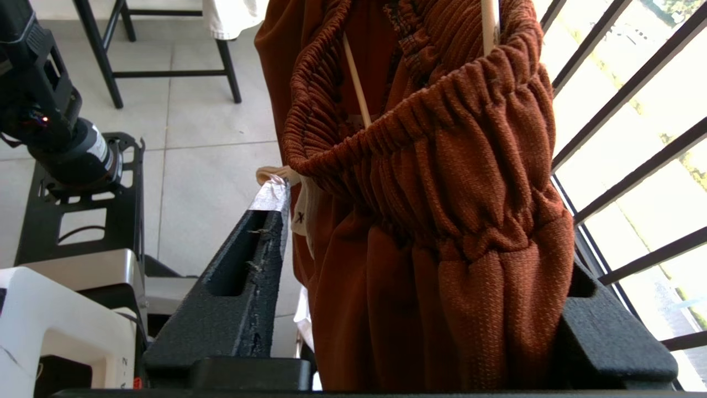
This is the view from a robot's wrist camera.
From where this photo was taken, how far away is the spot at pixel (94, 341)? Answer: Approx. 39.3 cm
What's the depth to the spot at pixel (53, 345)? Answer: Approx. 34.7 cm
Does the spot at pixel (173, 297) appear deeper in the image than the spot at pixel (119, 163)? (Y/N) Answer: Y
